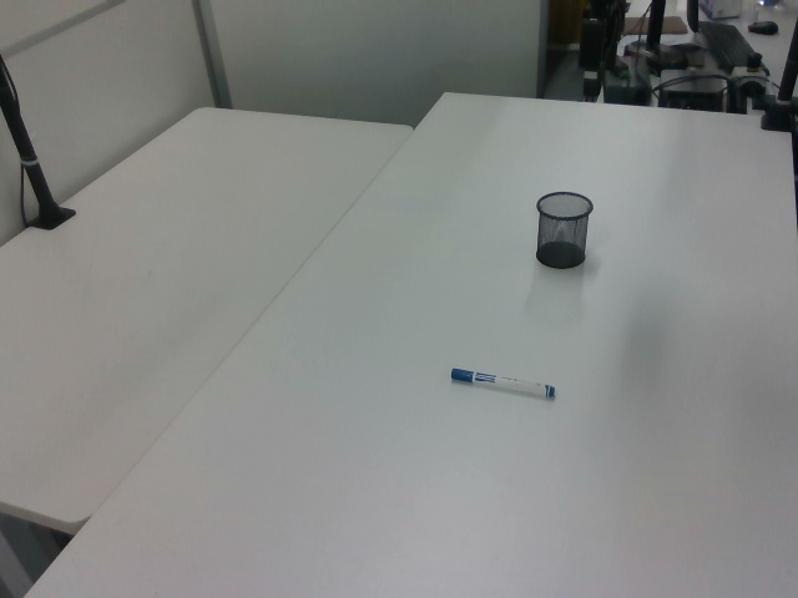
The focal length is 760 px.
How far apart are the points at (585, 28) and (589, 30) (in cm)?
0.6
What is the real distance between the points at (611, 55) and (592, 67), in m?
0.120
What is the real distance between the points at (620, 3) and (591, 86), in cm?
10.4
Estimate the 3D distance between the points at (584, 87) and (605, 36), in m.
0.067
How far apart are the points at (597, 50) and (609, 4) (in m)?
0.057
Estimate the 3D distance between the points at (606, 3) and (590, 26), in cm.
3.8
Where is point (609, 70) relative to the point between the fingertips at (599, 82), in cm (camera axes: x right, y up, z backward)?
2.1, 2.6, -2.9
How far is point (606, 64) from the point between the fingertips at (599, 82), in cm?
4.5
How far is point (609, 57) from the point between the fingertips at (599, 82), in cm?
4.8
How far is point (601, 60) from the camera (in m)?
0.965
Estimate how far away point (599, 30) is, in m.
0.927
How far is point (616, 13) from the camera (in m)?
0.982
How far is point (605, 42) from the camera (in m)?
0.965
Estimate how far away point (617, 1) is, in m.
0.935
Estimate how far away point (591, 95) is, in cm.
99.5
